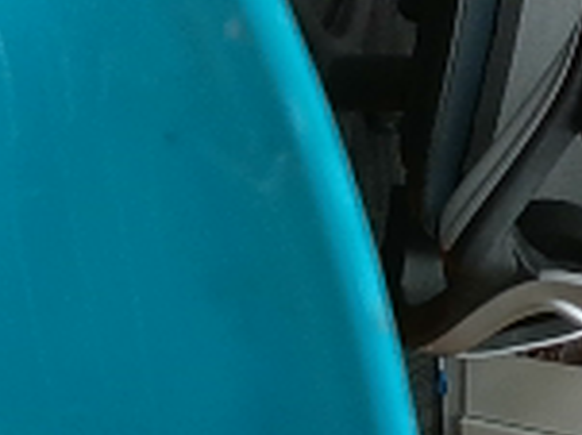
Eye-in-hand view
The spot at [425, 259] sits 50.4 inches from the camera.
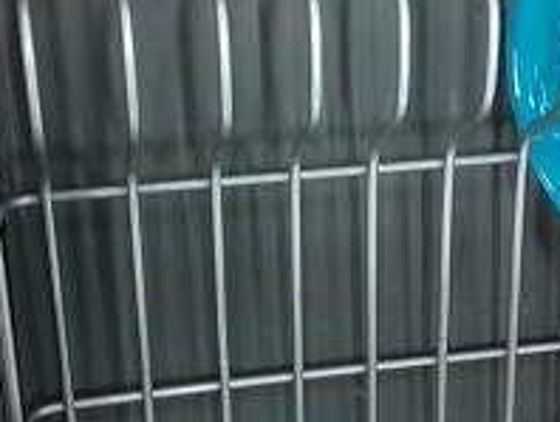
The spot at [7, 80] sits 12.2 inches from the camera.
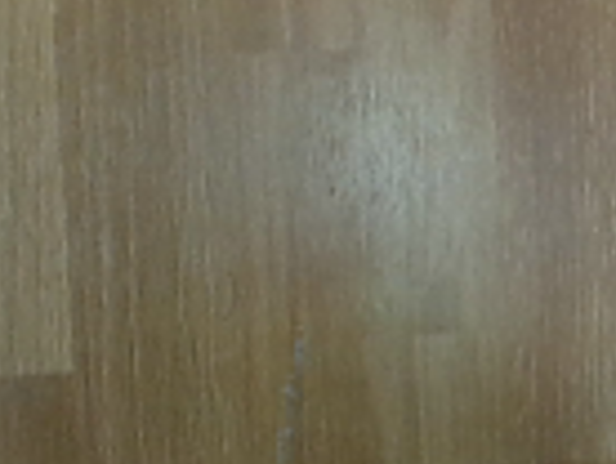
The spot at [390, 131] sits 10.3 inches from the camera.
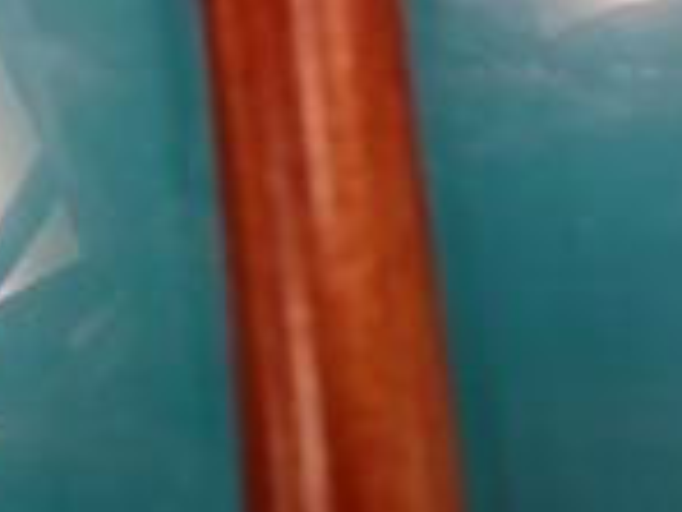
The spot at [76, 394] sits 2.6 inches from the camera.
